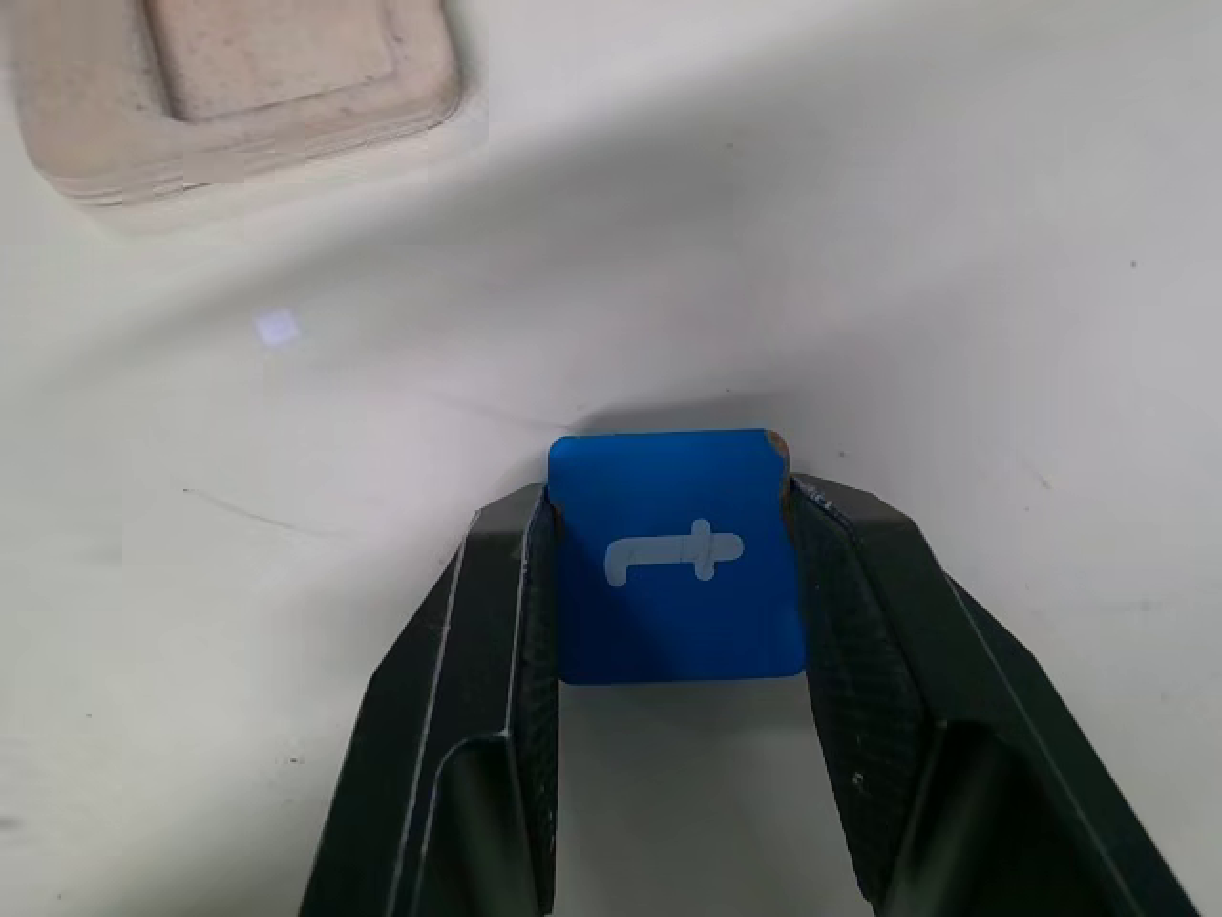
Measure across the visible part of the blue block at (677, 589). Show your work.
True size ≈ 3.0 cm
Opposite edges: (668, 435), (683, 679)
Apparent size = √((683 − 668)² + (679 − 435)²) = 244 px
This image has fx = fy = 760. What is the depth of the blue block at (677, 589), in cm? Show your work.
Depth = focal length × true size ÷ apparent size = 760 × 3.0 ÷ 244 = 9.3 cm
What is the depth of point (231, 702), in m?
0.100
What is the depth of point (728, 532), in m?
0.093
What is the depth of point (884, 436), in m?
0.116
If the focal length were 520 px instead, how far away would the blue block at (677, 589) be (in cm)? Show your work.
Depth = focal length × true size ÷ apparent size = 520 × 3.0 ÷ 244 = 6.4 cm
